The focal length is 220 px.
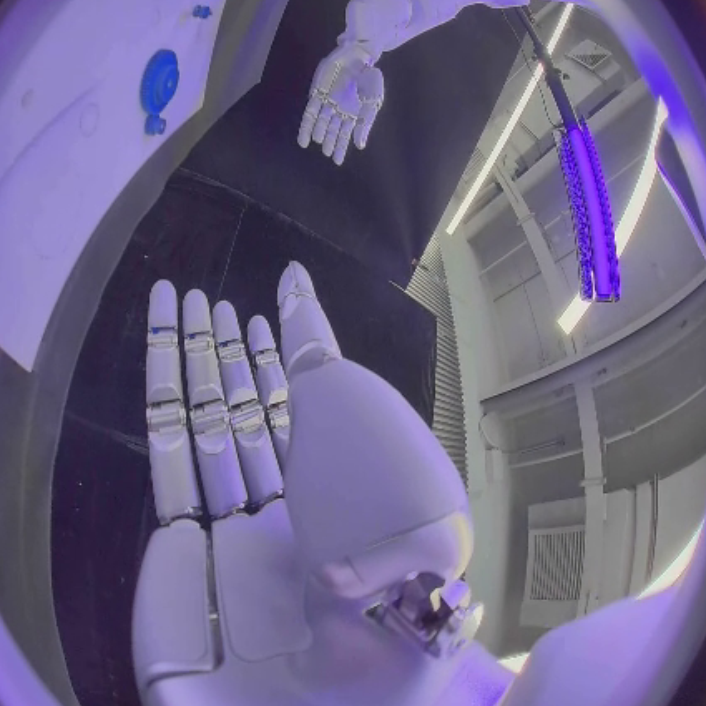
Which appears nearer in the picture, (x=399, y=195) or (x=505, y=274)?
(x=399, y=195)

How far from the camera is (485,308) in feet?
7.269

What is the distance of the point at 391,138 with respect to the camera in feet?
2.479

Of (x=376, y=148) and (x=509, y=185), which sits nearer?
(x=376, y=148)

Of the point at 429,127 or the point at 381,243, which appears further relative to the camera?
the point at 381,243

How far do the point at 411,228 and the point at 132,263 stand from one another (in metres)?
1.191

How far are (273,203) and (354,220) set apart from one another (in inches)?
14.38

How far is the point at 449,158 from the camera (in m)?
0.864

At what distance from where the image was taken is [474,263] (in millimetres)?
2415

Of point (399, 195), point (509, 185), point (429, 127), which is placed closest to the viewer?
point (429, 127)

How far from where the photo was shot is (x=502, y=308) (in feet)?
7.658

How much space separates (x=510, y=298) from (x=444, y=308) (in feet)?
4.456

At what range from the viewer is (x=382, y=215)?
984mm

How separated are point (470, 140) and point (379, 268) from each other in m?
0.711

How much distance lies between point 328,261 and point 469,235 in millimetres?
2460

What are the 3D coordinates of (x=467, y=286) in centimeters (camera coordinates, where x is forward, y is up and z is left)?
(206.0, 52.6, -114.4)

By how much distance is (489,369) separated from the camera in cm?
184.9

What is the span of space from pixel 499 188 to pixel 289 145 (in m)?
2.615

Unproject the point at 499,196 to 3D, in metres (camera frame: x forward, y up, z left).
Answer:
(2.132, 1.463, -1.757)

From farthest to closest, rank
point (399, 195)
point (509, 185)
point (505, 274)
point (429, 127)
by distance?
point (505, 274)
point (509, 185)
point (399, 195)
point (429, 127)

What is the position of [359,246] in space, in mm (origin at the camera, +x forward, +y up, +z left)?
(1059, 416, -37)

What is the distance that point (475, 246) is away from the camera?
2603 mm

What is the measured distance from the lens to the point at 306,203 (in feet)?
2.811
